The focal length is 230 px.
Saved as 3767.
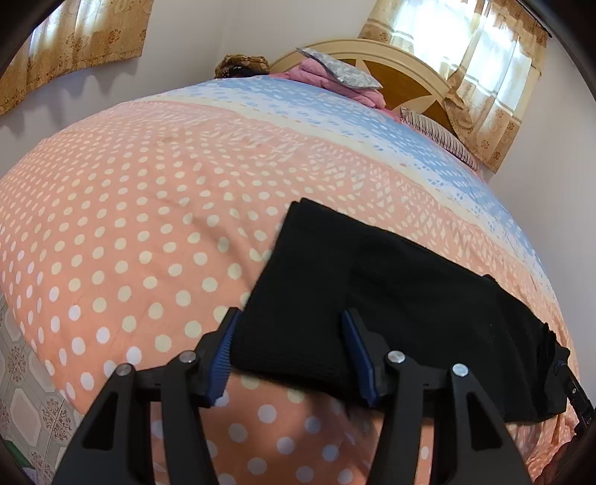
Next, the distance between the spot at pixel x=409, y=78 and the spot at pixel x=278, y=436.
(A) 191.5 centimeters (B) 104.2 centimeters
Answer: A
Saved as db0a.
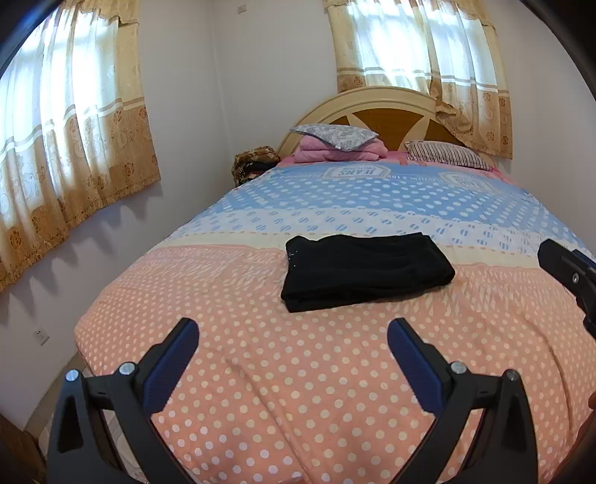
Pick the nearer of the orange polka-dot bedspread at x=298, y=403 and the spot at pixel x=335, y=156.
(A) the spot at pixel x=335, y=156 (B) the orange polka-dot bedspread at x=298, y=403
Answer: B
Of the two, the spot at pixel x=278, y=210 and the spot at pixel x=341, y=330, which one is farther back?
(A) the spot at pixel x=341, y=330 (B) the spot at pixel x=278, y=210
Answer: B
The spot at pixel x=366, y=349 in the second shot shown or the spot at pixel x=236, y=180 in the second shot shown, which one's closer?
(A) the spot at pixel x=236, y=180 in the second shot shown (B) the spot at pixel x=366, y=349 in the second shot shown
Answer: B
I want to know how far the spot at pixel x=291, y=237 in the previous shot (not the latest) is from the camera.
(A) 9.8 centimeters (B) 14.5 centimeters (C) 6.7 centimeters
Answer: B
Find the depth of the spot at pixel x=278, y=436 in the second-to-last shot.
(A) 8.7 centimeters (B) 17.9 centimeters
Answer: A
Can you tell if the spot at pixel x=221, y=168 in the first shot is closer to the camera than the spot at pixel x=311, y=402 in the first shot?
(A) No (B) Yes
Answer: A
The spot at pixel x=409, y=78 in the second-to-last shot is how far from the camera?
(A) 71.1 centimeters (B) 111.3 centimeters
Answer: B
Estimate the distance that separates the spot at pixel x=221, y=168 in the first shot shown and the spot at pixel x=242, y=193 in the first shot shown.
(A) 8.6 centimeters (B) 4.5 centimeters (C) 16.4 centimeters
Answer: B
